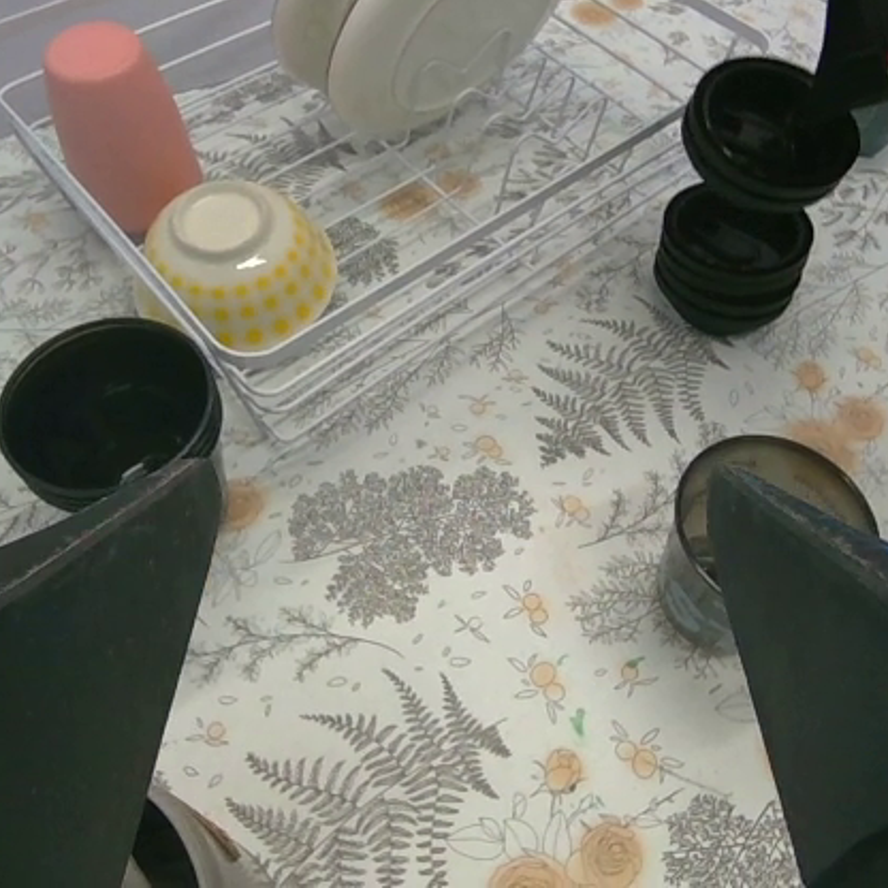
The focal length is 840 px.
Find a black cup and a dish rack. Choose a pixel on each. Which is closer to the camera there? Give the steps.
Black cup: pixel (112, 398), depth ≈ 39.0 cm
Dish rack: pixel (421, 210), depth ≈ 58.4 cm
Comparison: 39.0 < 58.4
Closer to the camera: black cup
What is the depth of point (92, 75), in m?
0.445
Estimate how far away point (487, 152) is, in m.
0.622
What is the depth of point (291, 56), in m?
0.530
